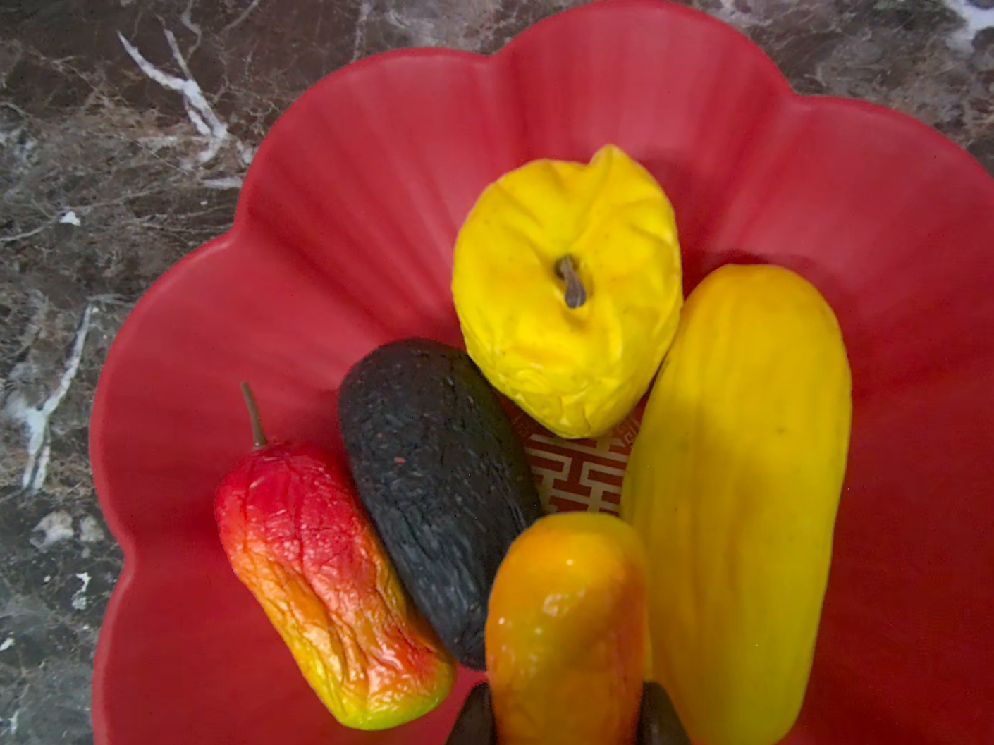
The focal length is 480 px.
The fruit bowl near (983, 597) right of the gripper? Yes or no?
yes
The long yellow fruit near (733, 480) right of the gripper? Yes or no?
yes
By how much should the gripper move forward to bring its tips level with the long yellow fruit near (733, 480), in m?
approx. 0.034 m
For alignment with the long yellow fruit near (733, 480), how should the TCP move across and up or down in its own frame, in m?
right: 0.042 m and up: 0.026 m
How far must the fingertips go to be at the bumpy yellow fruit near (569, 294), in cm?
approx. 8.0 cm
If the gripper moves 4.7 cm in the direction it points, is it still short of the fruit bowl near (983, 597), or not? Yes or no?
no
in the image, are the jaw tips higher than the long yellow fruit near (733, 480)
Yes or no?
no
